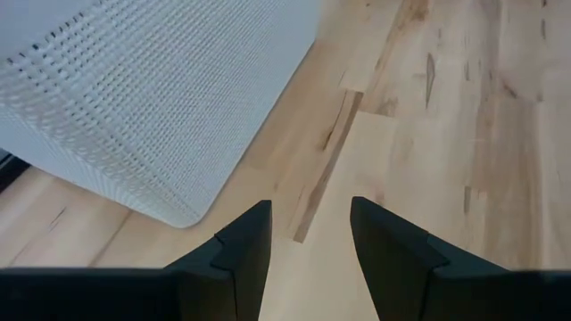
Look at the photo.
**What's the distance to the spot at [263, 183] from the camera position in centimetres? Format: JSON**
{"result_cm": 28.9}

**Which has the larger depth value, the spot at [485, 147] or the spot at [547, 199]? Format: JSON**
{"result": "spot at [485, 147]"}

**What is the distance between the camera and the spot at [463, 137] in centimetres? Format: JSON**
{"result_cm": 28.4}

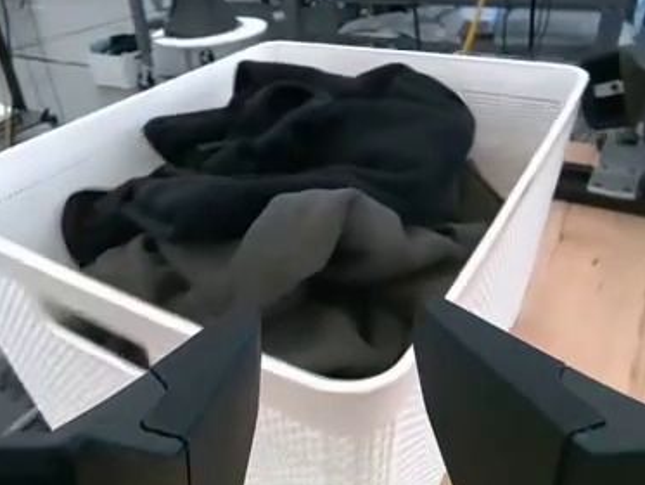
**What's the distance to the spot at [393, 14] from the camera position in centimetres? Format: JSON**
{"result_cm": 256.0}

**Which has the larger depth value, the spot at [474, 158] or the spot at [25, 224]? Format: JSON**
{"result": "spot at [474, 158]"}

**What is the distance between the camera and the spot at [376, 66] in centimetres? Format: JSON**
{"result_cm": 47.9}

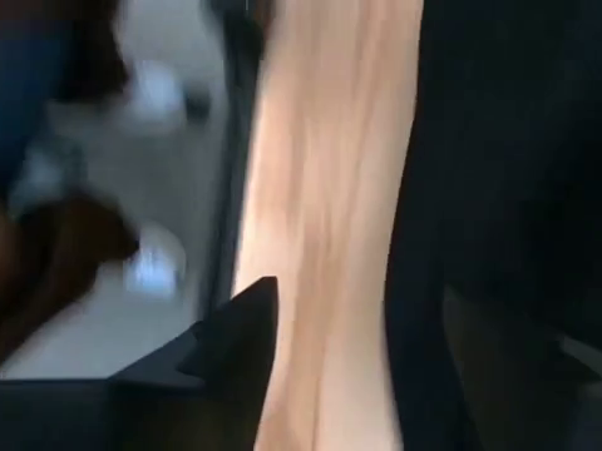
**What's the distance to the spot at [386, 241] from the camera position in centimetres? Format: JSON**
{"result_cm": 22.0}

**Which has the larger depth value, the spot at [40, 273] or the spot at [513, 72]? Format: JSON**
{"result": "spot at [40, 273]"}

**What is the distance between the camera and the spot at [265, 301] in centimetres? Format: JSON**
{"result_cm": 9.0}

